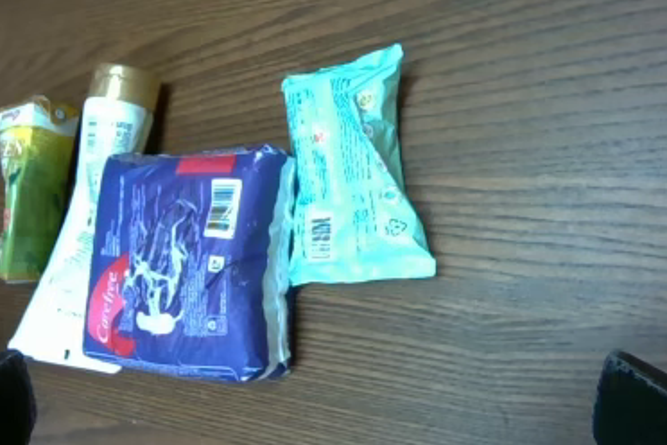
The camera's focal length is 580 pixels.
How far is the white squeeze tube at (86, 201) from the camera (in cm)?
39.8
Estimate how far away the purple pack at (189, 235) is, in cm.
32.0
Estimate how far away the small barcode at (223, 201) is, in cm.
30.9
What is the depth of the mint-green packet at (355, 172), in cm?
32.5
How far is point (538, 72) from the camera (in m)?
0.316
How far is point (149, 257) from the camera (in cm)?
33.3
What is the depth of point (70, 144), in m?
0.440
